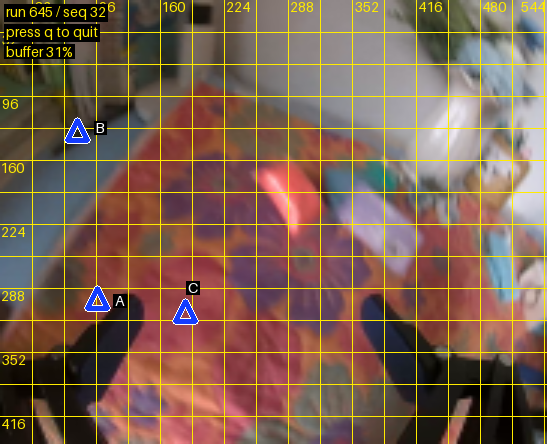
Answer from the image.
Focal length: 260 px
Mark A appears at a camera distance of 13.9cm.
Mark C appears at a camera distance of 15.3cm.
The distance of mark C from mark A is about 6.1cm.
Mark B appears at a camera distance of 24.5cm.
